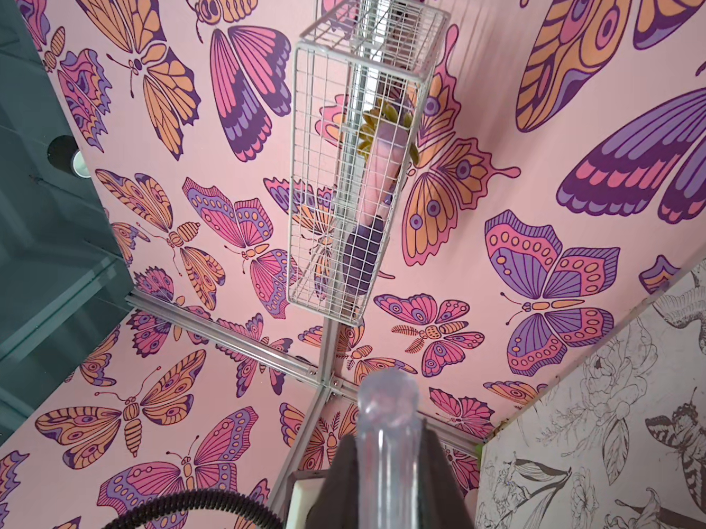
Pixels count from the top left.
Could you estimate how far point (562, 213) is from the camera (inches)? Reply in plain English. -> The estimated depth of point (562, 213) from the camera is 16.2 inches.
Next: point (629, 348) or point (323, 380), which is closer to the camera? Reply in plain English. -> In the depth comparison of point (629, 348) and point (323, 380), the closer one is point (629, 348).
Is the camera closer to point (274, 69) than to point (484, 68)? -> nope
Compute the norm of the vector from point (201, 181) to point (562, 213). Report lengths in inches. Reply in plain English. -> As the crow flies, point (201, 181) to point (562, 213) is 22.2 inches.
Which one's nearer, point (201, 181) or point (470, 146)? Reply in plain English. -> Comparing point (201, 181) with point (470, 146), the nearer to the camera is point (470, 146).
Work out how far point (484, 68) is from point (274, 69). Report lengths in inches. Reply in plain English. -> Point (484, 68) and point (274, 69) sit about 10.0 inches from each other.
